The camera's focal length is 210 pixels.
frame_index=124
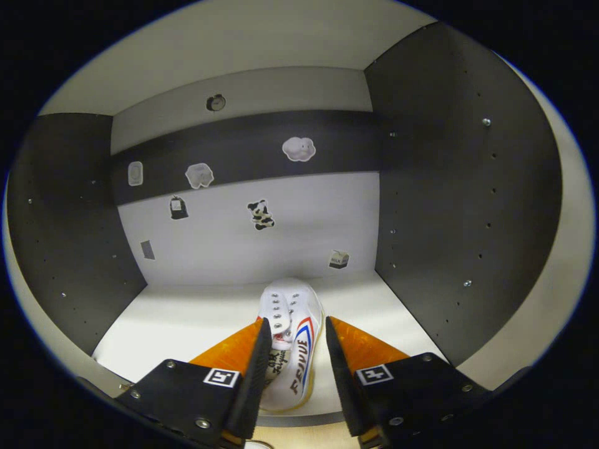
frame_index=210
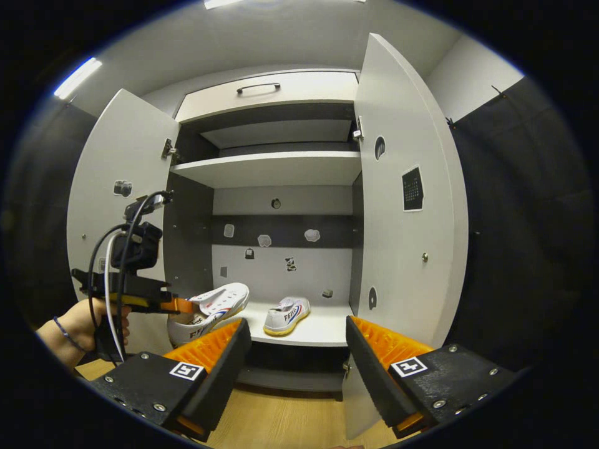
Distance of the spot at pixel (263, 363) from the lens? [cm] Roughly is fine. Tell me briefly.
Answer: 51 cm, roughly.
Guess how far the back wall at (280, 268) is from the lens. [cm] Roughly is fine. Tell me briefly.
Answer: Somewhere near 70 cm.
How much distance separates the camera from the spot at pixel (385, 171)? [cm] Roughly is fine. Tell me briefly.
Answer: Depth: 25 cm.
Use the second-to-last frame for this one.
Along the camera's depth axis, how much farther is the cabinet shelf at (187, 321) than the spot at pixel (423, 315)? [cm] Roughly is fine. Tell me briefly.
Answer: 6 cm, approximately.
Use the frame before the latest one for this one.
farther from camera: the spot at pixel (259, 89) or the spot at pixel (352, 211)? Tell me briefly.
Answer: It would be the spot at pixel (352, 211).
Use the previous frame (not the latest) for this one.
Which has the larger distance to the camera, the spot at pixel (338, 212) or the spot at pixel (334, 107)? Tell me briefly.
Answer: The spot at pixel (338, 212), it's more distant.
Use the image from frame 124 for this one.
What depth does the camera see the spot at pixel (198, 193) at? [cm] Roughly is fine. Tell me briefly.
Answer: Approximately 32 cm.
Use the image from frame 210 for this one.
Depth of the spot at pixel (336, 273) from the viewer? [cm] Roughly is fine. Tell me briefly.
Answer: It's 69 cm away.
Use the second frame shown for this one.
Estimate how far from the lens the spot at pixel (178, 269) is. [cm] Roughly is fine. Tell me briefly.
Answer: That's 50 cm.
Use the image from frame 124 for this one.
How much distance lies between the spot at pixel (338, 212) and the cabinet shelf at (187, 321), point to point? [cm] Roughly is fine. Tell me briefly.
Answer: About 36 cm, straight-line.
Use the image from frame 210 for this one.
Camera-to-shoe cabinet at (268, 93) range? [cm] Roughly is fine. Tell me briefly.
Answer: About 42 cm.
